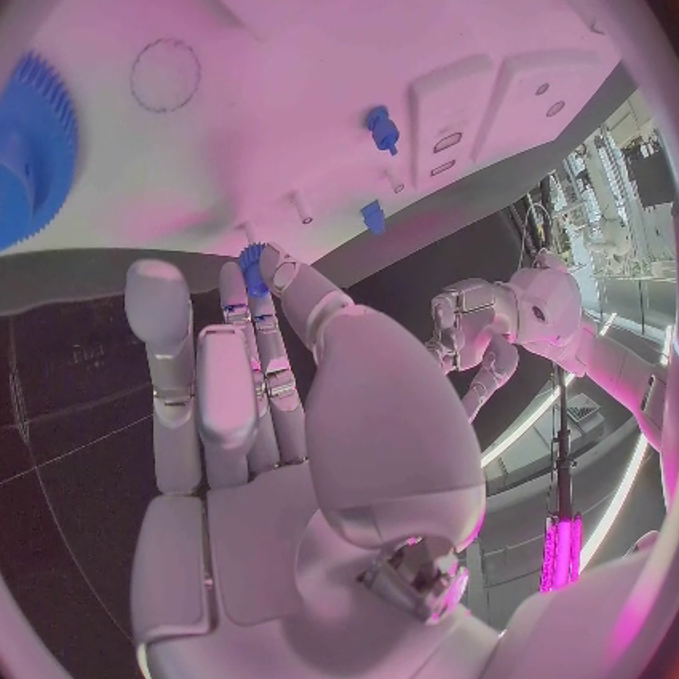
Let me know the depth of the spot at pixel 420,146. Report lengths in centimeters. Approx. 12.4 centimeters.
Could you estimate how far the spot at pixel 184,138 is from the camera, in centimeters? Approx. 5.7 centimeters.
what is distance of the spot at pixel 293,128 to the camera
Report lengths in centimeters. Approx. 8.4 centimeters.
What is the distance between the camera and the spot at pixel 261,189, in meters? Approx. 0.115 meters.
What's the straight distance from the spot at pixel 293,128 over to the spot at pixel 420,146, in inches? Approx. 3.7 inches.
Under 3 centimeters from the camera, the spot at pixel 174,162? No.
